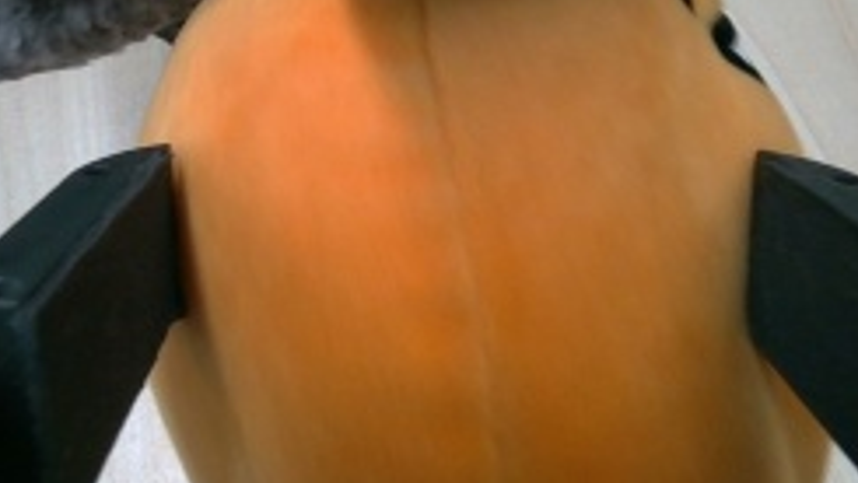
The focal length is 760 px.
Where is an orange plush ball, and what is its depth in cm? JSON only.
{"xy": [460, 372], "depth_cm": 7.6}
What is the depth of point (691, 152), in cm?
8.6
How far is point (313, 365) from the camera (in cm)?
7.9
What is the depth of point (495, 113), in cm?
8.1
